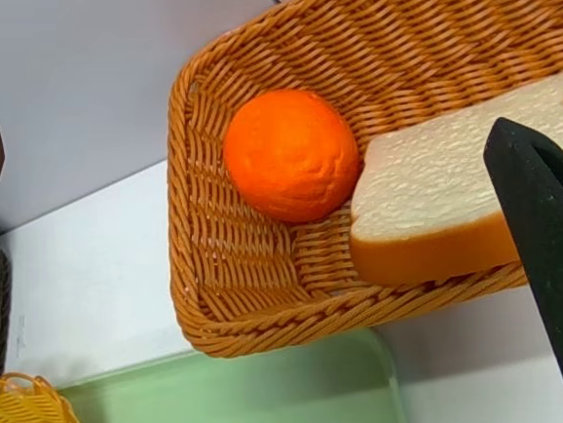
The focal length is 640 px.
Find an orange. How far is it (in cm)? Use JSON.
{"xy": [287, 146], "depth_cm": 33.9}
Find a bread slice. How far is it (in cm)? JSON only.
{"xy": [431, 234], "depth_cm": 24.2}
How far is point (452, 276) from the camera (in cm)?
24.3
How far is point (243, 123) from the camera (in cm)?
35.5
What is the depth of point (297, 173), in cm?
33.9
